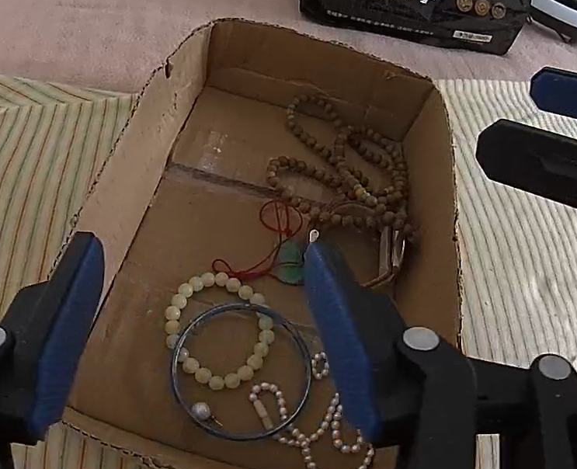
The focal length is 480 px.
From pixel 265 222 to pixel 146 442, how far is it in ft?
0.475

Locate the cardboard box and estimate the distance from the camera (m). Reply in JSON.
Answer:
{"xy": [448, 225], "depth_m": 0.248}

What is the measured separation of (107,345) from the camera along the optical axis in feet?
0.745

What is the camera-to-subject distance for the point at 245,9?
0.412m

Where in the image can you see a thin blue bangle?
(238, 373)

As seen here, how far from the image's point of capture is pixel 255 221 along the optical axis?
0.284m

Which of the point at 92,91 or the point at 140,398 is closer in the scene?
the point at 140,398

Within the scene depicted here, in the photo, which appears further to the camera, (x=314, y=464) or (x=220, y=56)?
(x=220, y=56)

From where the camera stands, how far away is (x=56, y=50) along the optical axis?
0.333 m

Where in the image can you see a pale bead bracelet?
[217, 330]

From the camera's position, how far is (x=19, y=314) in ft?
0.271

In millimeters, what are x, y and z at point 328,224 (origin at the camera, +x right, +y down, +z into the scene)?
(24, -6, 283)

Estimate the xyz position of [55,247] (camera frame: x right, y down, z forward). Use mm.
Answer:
(-129, 11, 248)

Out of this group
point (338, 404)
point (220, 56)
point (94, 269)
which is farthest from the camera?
point (220, 56)

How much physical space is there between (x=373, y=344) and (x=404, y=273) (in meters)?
0.198

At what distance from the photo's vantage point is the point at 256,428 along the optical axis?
0.222 meters

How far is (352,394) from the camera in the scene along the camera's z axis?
8.5 cm

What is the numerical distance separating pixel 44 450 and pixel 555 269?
33.9cm

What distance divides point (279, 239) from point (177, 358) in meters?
0.093

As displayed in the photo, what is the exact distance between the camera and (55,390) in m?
0.078
